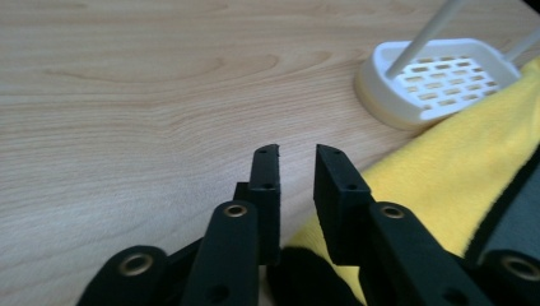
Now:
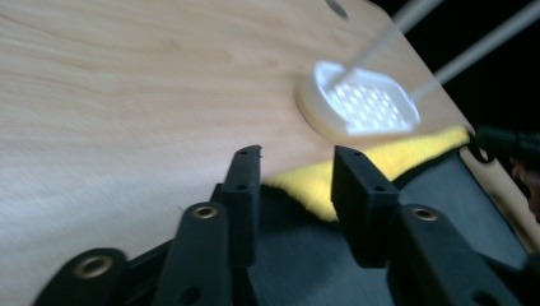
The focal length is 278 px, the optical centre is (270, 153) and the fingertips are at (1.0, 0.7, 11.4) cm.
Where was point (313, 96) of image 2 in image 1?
[374, 84]
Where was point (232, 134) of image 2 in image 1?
[287, 144]
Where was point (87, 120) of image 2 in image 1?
[147, 156]
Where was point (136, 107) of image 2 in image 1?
[189, 134]
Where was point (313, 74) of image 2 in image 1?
[372, 59]
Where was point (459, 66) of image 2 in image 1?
out of view
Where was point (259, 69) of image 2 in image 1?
[310, 67]
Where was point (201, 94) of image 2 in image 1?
[252, 108]
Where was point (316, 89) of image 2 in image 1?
[376, 76]
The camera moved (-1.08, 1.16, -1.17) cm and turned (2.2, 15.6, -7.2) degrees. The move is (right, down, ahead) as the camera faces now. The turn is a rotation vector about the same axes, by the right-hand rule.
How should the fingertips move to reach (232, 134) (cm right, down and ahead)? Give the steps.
In image 1: (287, 144)
Lens distortion: small
Corrected for the turn = (287, 144) rotated by (-2.2, -15.6, 7.2) degrees = (211, 152)
Disparity in x = 211 - 232 = -21 px
Pixels from centre = 211 - 270 = -59 px
Depth = (focal length * move right - pixels from centre * move ahead) / disparity = (278 * (-1.08) - (-59) * (-1.17)) / (-21) = (-300.24 - 69.03) / (-21) = -369.27 / (-21) = 17.6 cm
Right of the camera = (x - centre x) * depth / focal length = (232 - 270) * 17.6 / 278 = -2.4 cm
Down from the camera = (y - centre y) * depth / focal length = (134 - 153) * 17.6 / 278 = -1.2 cm
From the fingertips = (right, down, depth) - fingertips = (-2.4, -1.2, 17.6) - (1.0, 0.7, 11.4) = (-3.4, -1.9, 6.2) cm
Between the fingers? no
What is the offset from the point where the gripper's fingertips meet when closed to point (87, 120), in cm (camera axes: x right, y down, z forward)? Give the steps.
In image 1: (147, 156)
Lens distortion: small
Corrected for the turn = (147, 156) rotated by (-2.2, -15.6, 7.2) degrees = (41, 145)
Disparity in x = 41 - 87 = -46 px
Pixels from centre = 41 - 270 = -229 px
Depth = (focal length * move right - pixels from centre * move ahead) / disparity = (278 * (-1.08) - (-229) * (-1.17)) / (-46) = (-300.24 - 267.93) / (-46) = -568.17 / (-46) = 12.4 cm
Right of the camera = (x - centre x) * depth / focal length = (87 - 270) * 12.4 / 278 = -8.2 cm
Down from the camera = (y - centre y) * depth / focal length = (120 - 153) * 12.4 / 278 = -1.5 cm
From the fingertips = (right, down, depth) - fingertips = (-8.2, -1.5, 12.4) - (1.0, 0.7, 11.4) = (-9.2, -2.2, 1.0) cm
Between the fingers? no
